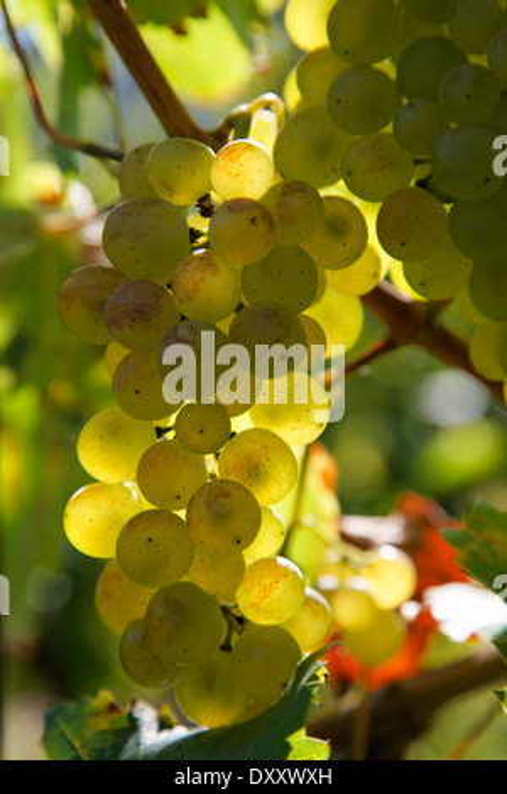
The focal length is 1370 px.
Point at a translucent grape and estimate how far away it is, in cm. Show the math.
Pixel: (146, 239)
Endpoints: (105, 222), (186, 254)
Apparent size = sqrt((186 - 105)^2 + (254 - 222)^2) = 87 px
Actual size: about 1.6 cm
Distance = focal length * actual size / apparent size = 1370 * 1.6 / 87 = 25.2 cm
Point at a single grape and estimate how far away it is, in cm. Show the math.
Pixel: (98, 517)
Endpoints: (76, 548), (122, 485)
Apparent size = sqrt((122 - 76)^2 + (548 - 485)^2) = 78 px
Actual size: about 1.5 cm
Distance = focal length * actual size / apparent size = 1370 * 1.5 / 78 = 26.3 cm
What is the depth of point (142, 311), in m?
0.246
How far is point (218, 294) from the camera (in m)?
0.246
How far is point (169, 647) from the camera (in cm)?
24.7
